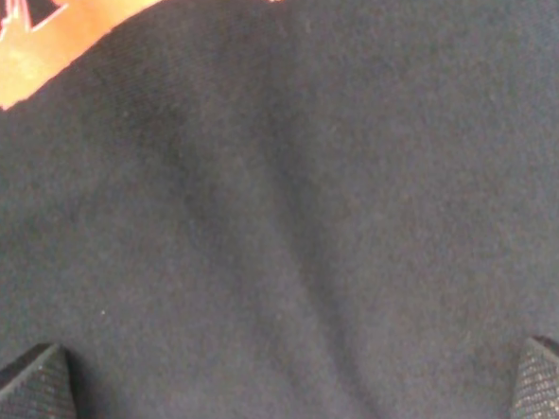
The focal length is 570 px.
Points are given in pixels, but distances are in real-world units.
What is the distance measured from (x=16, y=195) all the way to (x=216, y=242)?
0.040 metres

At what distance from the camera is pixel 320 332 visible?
4.68 inches

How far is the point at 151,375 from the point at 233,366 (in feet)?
0.058

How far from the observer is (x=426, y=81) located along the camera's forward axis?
106 millimetres

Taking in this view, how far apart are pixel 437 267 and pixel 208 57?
0.199ft

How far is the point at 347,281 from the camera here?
0.380 feet

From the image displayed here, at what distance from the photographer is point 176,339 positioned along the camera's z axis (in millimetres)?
120

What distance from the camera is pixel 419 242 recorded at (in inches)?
4.48

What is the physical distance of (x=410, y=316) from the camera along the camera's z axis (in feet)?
0.386

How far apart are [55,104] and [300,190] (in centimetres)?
4.9

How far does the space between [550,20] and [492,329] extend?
60mm

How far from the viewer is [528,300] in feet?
0.382

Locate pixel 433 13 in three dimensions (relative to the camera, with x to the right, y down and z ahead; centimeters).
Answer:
(2.7, -3.5, 10.3)

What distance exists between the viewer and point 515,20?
10.3 centimetres

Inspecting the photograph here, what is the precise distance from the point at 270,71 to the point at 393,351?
0.205ft

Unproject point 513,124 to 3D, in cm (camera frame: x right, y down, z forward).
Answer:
(4.3, -1.6, 10.7)

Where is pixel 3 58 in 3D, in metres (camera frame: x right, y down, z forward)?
(-0.051, -0.028, 0.106)

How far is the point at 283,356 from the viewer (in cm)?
12.0
